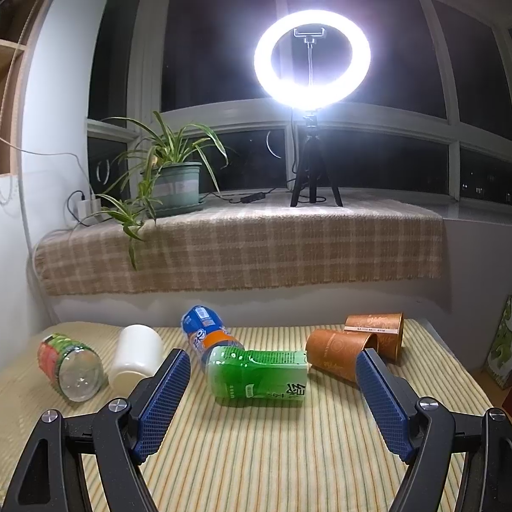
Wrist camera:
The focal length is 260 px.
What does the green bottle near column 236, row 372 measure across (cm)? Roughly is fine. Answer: About 6 centimeters across.
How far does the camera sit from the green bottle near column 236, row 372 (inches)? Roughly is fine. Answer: Roughly 11 inches.
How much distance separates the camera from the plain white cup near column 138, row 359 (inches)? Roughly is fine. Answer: 11 inches or so.
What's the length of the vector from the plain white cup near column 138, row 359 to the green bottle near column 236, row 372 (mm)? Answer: The distance is about 125 millimeters.
